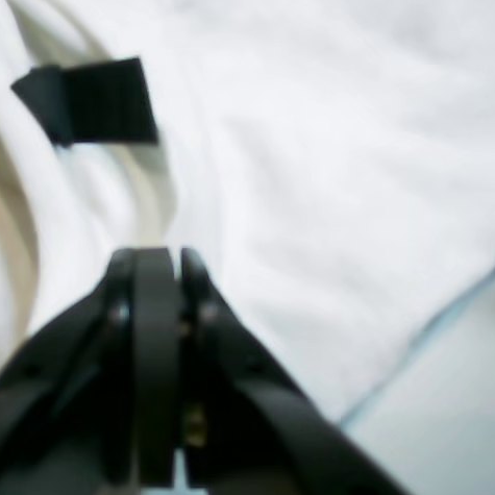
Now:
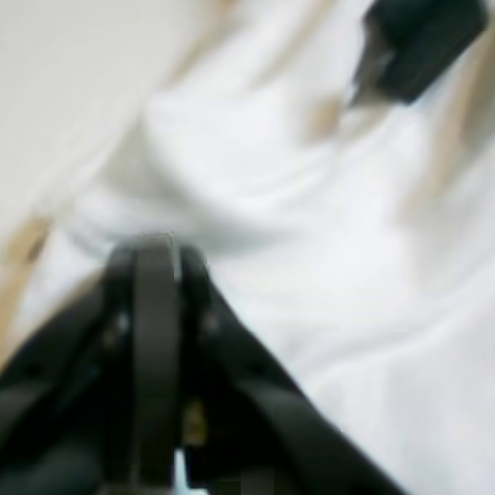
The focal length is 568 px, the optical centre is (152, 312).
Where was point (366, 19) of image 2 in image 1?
out of view
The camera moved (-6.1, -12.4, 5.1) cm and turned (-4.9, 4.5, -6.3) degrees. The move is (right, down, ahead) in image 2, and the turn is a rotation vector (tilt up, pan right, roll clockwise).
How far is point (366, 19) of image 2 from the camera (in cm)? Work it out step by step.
Same point in image 1: out of view, so can't triangulate
Depth by eye: about 12.7 cm
